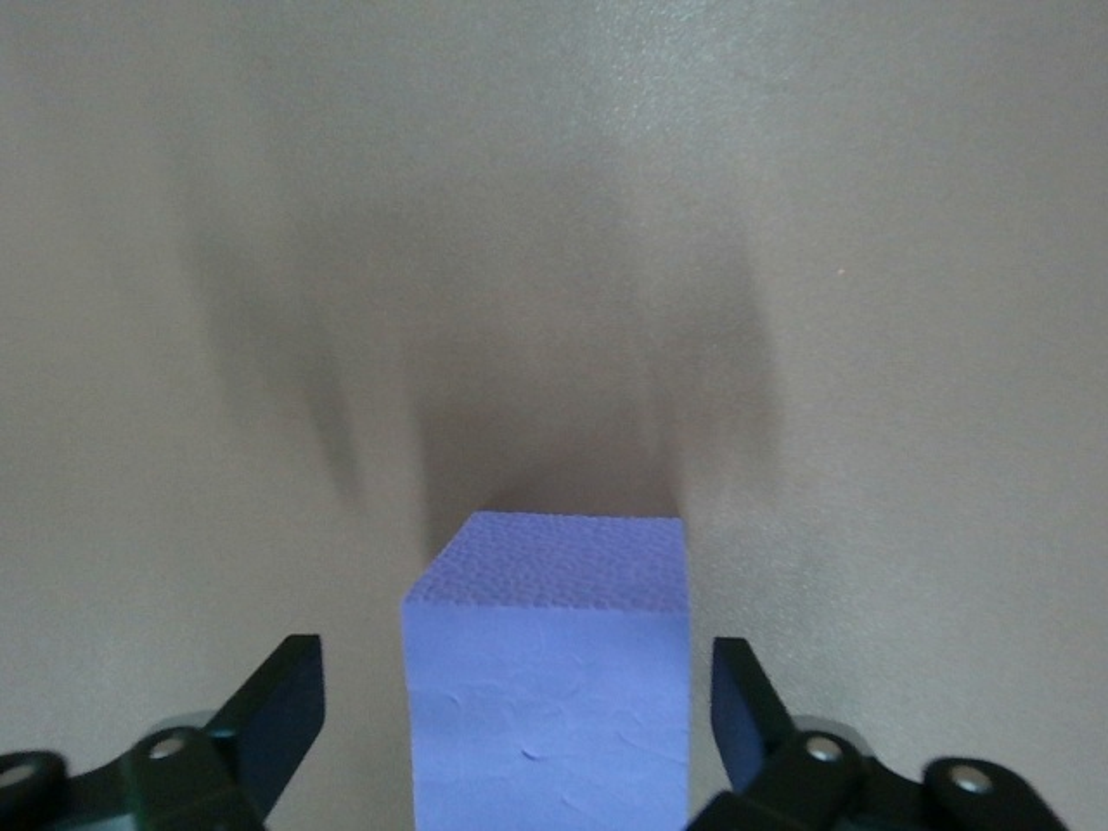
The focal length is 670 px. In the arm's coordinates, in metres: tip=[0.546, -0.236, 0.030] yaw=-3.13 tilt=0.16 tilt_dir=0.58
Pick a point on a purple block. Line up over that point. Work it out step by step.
Purple block: at (546, 695)
Where the gripper would land: (517, 676)
Gap right in the picture ≈ 0.011 m
Gap up in the picture ≈ 0.010 m, after correcting for the viewing angle (in raw pixels, the point is below the landing spot)
Picture right, in the arm's axes = (cos(yaw), sin(yaw)) = (cos(-3.13), sin(-3.13)) = (-1.000, -0.012)
Picture up, in the arm's axes = (-sin(yaw), cos(yaw)) = (0.012, -1.000)
Move = gap right · picture right + gap up · picture up = 0.011 · (-1.000, -0.012) + 0.010 · (0.012, -1.000) = (-0.011, -0.010) m
Target = tip + move = (0.546, -0.236) + (-0.011, -0.010) = (0.535, -0.246) m
Length of the move = √((-0.011)² + (-0.010)²) = 0.015 m
Lined up before moving (within 0.02 m)? 0.015 < 0.02, so yes
